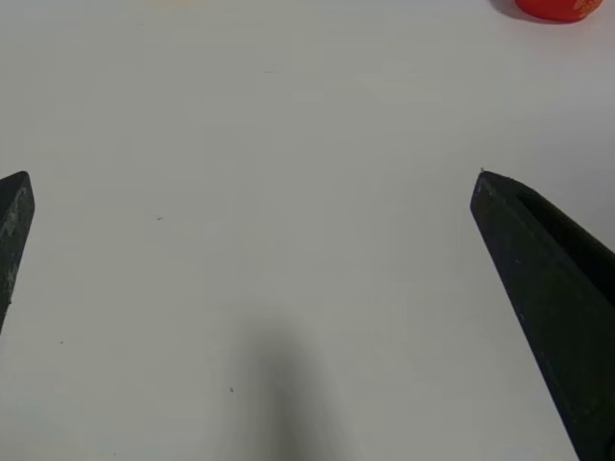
Please report the distance between the lens and the point at 508,447.
Depth: 18.4 cm.
How far away does the point at 507,132 sit from the point where this was shot?
27.8 cm, roughly.
how far is it the point at 383,386 to the point at 507,132
It's about 13.9 cm.
how far away is the point at 445,193 from the camera in this shot
I'd estimate 25.1 cm.
Please determine how far apart the point at 510,146 and the point at 576,356 are.
Around 18.8 cm.
If I'm looking through this camera, how far away is the point at 62,224?
About 23.1 cm from the camera.
Which object has the greater depth, the point at 383,386 or the point at 510,146?
That's the point at 510,146.
depth from camera for the point at 576,356
9.8 cm.
